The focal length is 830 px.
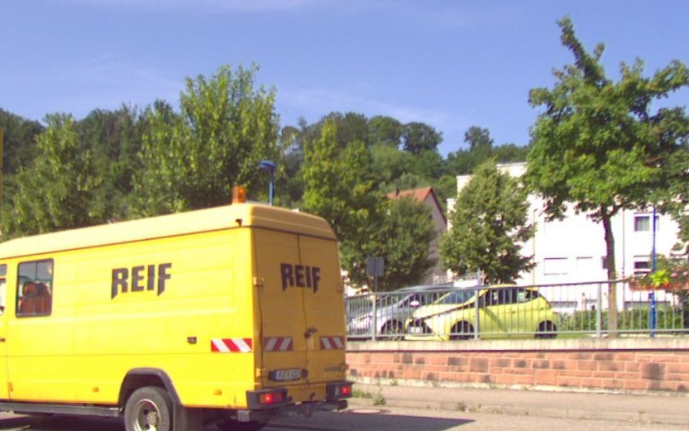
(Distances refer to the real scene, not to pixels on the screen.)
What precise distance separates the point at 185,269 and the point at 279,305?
1149 mm

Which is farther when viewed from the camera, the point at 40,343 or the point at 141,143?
the point at 141,143

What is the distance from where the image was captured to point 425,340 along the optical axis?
18.5 metres

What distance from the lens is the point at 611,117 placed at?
16.8 metres

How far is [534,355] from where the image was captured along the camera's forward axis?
1573 centimetres

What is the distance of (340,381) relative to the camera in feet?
33.1

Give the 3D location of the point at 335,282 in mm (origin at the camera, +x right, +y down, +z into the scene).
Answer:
(-125, 817, 10308)

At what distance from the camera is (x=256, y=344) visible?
8697 mm

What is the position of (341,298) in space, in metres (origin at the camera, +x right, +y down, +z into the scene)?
(-0.05, 1.01, 10.37)

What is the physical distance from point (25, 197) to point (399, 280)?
27.3 meters

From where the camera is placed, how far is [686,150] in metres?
17.6

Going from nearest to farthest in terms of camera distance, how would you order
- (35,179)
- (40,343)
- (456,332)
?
(40,343)
(456,332)
(35,179)

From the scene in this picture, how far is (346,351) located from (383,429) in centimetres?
161

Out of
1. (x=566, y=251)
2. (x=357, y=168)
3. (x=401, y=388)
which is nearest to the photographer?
(x=401, y=388)

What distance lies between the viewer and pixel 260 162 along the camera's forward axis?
71.9 ft

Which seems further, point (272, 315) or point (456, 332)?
point (456, 332)

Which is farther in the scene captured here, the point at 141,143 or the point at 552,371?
the point at 141,143

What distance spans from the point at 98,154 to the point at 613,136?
21.8 meters

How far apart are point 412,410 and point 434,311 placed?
535 centimetres

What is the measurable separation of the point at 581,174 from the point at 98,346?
1044cm

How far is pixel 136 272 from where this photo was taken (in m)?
9.77

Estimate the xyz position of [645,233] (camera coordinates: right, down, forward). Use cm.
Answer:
(1925, 132, 5668)

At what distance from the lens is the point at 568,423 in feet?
38.9
